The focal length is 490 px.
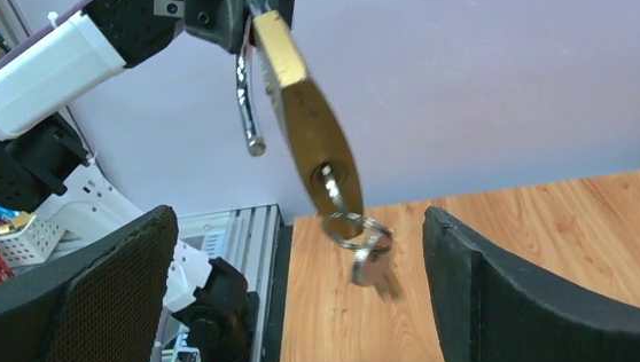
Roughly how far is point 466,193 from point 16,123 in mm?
714

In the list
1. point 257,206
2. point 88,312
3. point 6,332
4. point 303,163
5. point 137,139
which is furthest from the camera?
point 257,206

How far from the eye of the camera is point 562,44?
74.0 cm

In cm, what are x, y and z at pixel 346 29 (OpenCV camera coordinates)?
(4.0, -22.8, 73.0)

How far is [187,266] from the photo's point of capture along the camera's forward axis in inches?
22.87

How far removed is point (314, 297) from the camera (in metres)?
0.741

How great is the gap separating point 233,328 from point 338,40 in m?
0.435

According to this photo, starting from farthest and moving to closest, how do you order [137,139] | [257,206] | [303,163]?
[257,206] > [137,139] > [303,163]

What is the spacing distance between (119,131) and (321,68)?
0.365 metres

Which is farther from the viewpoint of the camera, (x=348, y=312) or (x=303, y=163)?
(x=348, y=312)

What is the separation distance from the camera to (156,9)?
271 millimetres

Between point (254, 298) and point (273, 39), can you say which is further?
point (254, 298)

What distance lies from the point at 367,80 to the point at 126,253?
70.1 centimetres

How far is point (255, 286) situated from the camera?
77.9 centimetres

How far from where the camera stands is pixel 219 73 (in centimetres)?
77.5

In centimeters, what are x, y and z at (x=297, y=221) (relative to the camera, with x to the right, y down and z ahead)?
(-4.0, 7.2, 88.7)

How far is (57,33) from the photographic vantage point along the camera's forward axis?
385mm

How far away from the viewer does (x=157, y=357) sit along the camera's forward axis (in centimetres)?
70.6

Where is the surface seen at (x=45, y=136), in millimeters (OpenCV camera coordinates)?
(-277, -45, 492)

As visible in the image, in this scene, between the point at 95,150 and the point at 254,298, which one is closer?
the point at 254,298

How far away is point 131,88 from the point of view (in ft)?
2.593

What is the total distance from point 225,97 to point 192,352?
0.389m

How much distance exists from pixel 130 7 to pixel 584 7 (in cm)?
64.7
